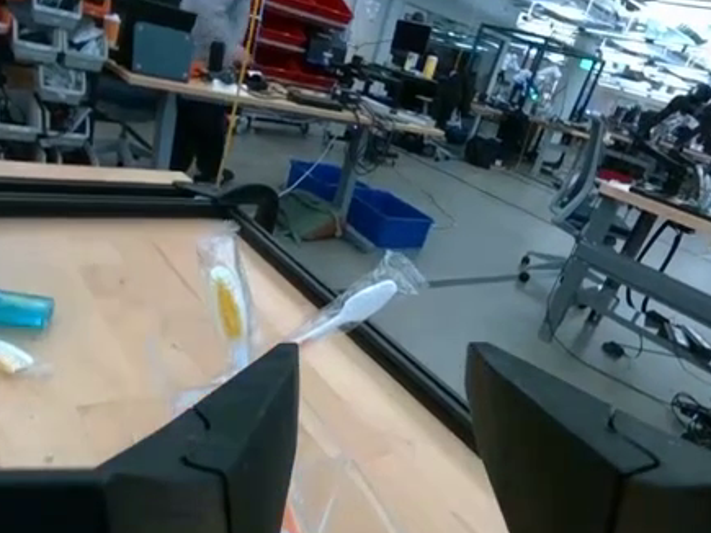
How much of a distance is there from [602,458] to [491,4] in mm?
6070

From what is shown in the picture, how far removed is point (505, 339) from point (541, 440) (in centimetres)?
256.9

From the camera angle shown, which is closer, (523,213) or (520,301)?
(520,301)

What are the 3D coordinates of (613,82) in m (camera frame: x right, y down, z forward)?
(2.442, -1.743, 5.104)

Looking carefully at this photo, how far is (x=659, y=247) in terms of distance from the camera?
9.634ft

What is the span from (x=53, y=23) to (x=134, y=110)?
1.971 ft

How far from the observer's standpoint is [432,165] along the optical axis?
17.709 feet

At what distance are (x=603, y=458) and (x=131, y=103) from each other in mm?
2612

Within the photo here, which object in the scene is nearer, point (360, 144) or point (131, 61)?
point (131, 61)

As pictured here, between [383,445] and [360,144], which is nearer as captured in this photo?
[383,445]

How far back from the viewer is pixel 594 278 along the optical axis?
277.6 centimetres

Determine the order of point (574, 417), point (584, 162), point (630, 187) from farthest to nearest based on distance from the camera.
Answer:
point (584, 162) → point (630, 187) → point (574, 417)

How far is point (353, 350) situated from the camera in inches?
19.49

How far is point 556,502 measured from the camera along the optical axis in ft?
0.239

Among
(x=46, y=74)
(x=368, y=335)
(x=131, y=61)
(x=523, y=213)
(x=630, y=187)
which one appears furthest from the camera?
(x=523, y=213)

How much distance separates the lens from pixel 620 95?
5046 mm

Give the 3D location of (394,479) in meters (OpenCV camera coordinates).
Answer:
(0.026, 0.146, 0.359)

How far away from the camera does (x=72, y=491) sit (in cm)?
3.3

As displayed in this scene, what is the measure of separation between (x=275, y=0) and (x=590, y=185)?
287.6cm

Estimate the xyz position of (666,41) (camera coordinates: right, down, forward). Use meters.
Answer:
(2.761, -2.002, 4.810)

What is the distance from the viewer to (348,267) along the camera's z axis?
9.202 feet

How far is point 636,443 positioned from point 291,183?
3440mm

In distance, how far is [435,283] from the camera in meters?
2.903
